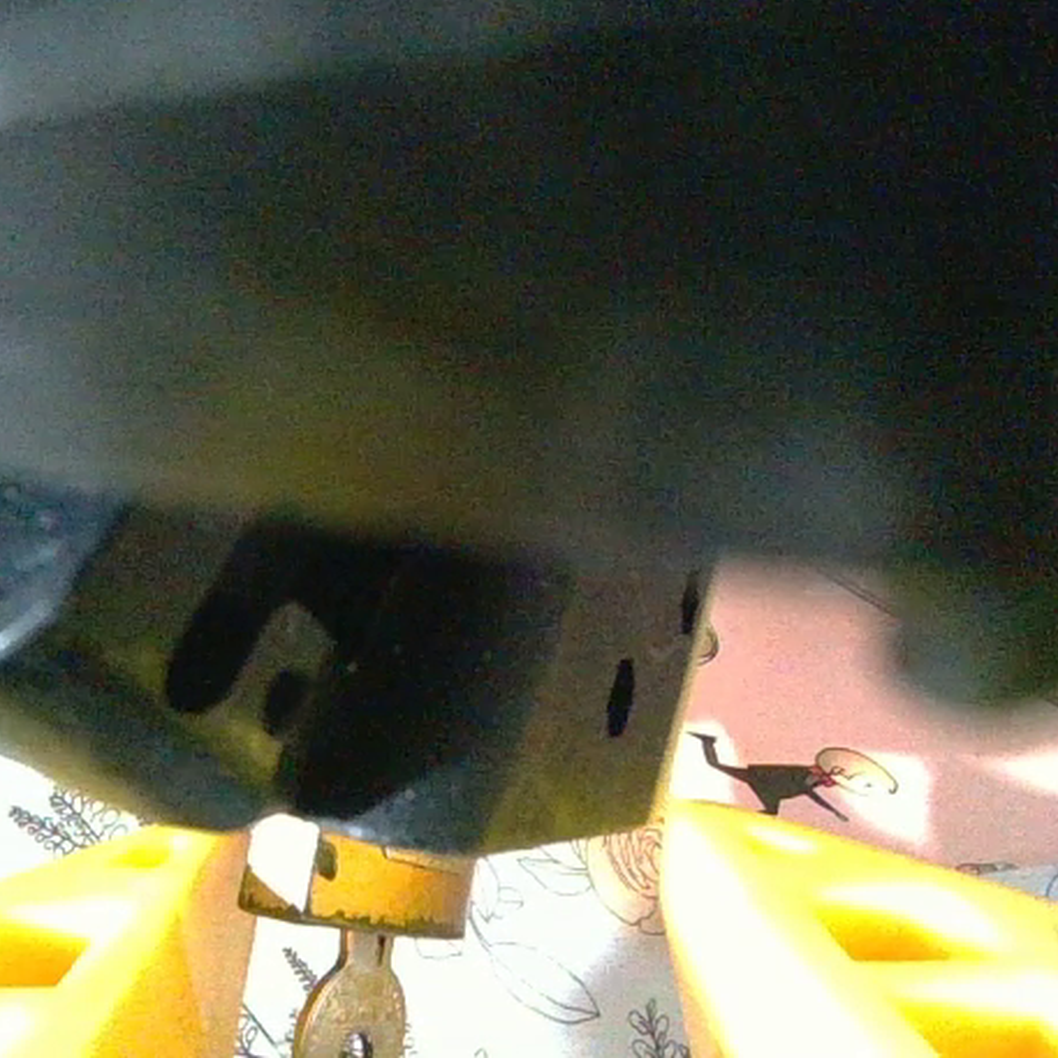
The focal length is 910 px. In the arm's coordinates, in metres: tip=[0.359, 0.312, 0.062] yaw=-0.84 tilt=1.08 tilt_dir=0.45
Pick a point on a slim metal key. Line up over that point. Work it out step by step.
Slim metal key: at (353, 1019)
Going straight down, the gripper lands at: (460, 846)
Error right in the image ≈ -0.010 m
Error up in the image ≈ -0.016 m
Image right, in the arm's axes = (cos(yaw), sin(yaw)) = (cos(-0.84), sin(-0.84)) = (0.667, -0.745)
Image up, in the arm's axes = (-sin(yaw), cos(yaw)) = (0.745, 0.667)
Move = error right · image right + error up · image up = -0.010 · (0.667, -0.745) + (-0.016) · (0.745, 0.667) = (-0.019, -0.003) m
New position = tip + move = (0.359, 0.312) + (-0.019, -0.003) = (0.340, 0.309) m
Distance to move = √((-0.019)² + (-0.003)²) = 0.019 m
Already lined up (within 0.02 m)? 0.019 < 0.02, so yes
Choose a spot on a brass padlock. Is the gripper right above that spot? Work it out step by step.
Brass padlock: at (355, 885)
Going straight down, the gripper lands at: (460, 846)
Error right in the image ≈ -0.015 m
Error up in the image ≈ -0.006 m
Image right, in the arm's axes = (cos(yaw), sin(yaw)) = (cos(-0.84), sin(-0.84)) = (0.667, -0.745)
Image up, in the arm's axes = (-sin(yaw), cos(yaw)) = (0.745, 0.667)
Move = error right · image right + error up · image up = -0.015 · (0.667, -0.745) + (-0.006) · (0.745, 0.667) = (-0.014, 0.007) m
New position = tip + move = (0.359, 0.312) + (-0.014, 0.007) = (0.345, 0.319) m
Distance to move = √((-0.014)² + 0.007²) = 0.016 m
Lined up (within 0.02 m)? 0.016 < 0.02, so yes
